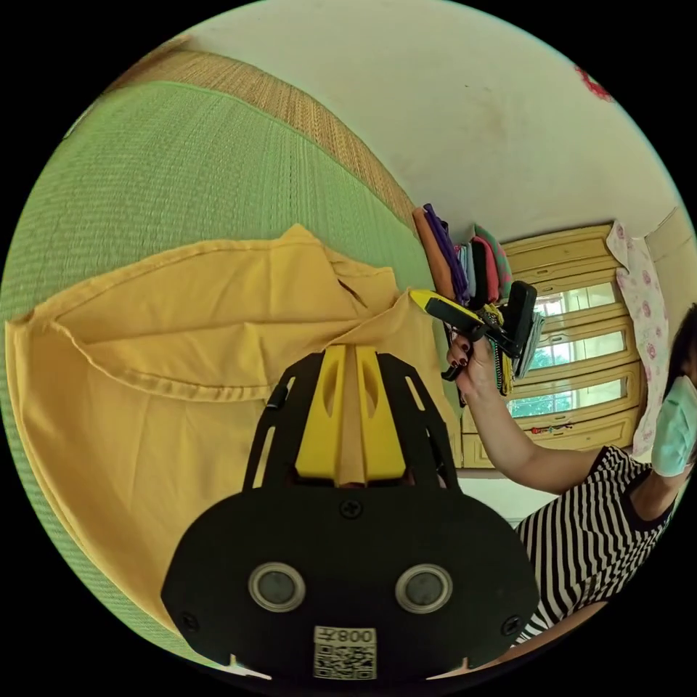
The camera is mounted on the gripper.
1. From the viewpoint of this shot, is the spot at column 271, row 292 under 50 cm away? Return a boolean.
True
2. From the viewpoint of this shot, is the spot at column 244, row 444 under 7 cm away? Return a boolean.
False
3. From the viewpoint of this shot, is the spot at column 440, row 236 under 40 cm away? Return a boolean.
False
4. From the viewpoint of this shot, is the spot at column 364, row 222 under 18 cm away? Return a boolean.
False
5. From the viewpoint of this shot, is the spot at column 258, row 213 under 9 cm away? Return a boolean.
False
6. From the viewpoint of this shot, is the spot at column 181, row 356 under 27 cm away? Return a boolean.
True
